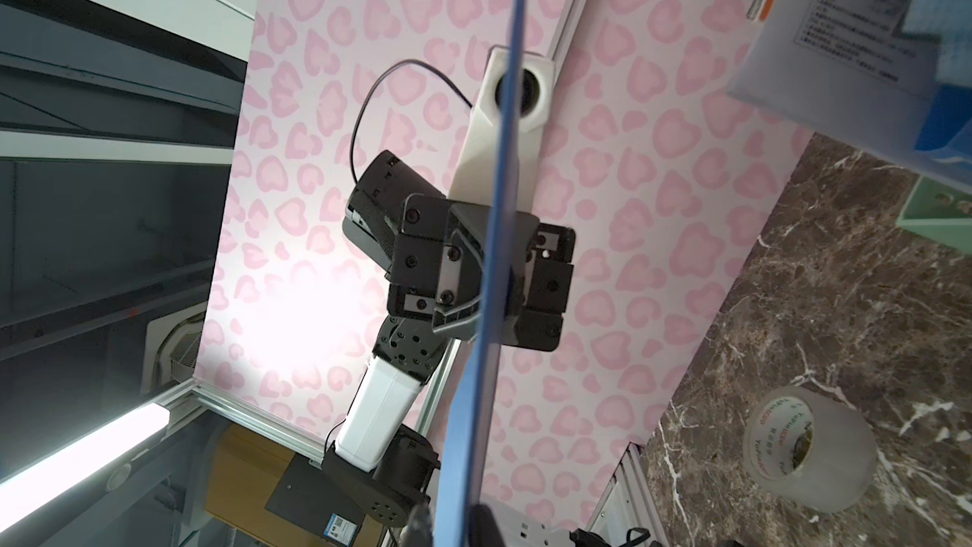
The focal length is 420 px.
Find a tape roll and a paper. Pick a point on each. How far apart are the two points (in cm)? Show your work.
Tape roll: at (819, 446), depth ≈ 36.0 cm
Paper: at (827, 69), depth ≈ 23.4 cm
Difference in the image plane ≈ 26.4 cm
Depth difference = 36.0 − 23.4 = 12.6 cm
Straight-line distance = √(difference in the image plane² + depth difference²) = √(26.4² + 12.6²) = 29.3 cm
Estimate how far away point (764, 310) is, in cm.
56.7
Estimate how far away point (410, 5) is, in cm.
71.4
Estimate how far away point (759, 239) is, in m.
0.639
